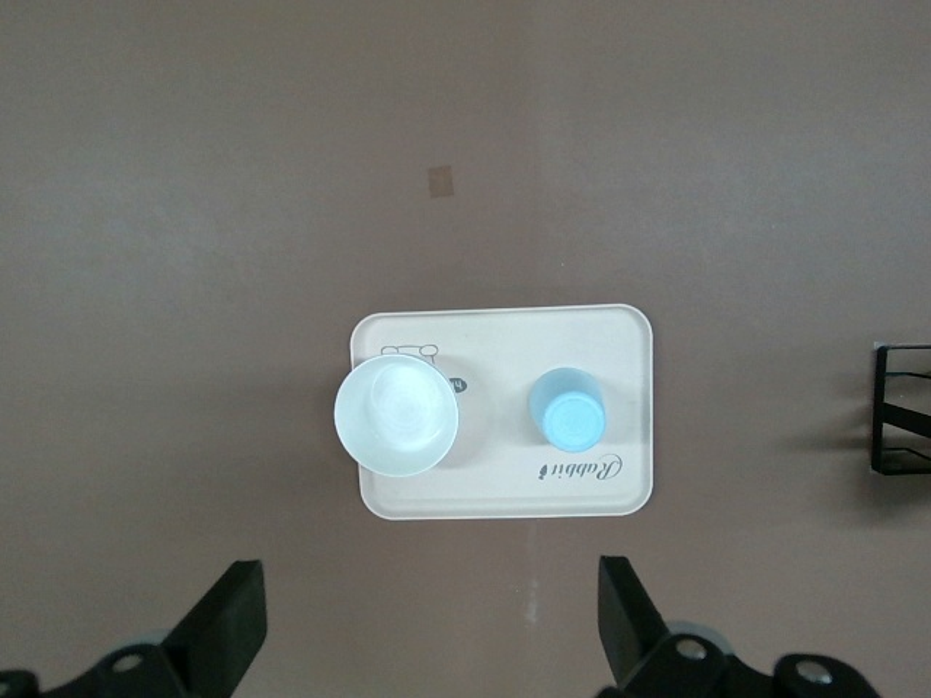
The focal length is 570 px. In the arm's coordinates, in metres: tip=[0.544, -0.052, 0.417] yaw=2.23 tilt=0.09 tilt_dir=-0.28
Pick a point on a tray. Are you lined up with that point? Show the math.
Tray: pixel (495, 341)
Where the gripper would land: (490, 357)
Error right in the image: about 0.006 m
Error up in the image: about 0.017 m
Image right, in the arm's axes = (cos(yaw), sin(yaw)) = (cos(2.23), sin(2.23)) = (-0.612, 0.790)
Image up, in the arm's axes = (-sin(yaw), cos(yaw)) = (-0.790, -0.612)
Move = error right * image right + error up * image up = 0.006 * (-0.612, 0.790) + 0.017 * (-0.790, -0.612) = (-0.017, -0.006) m
Target = tip + move = (0.544, -0.052) + (-0.017, -0.006) = (0.527, -0.058) m
Distance to move = sqrt((-0.017)^2 + (-0.006)^2) = 0.018 m
Lined up (within 0.02 m)? 0.018 < 0.02, so yes
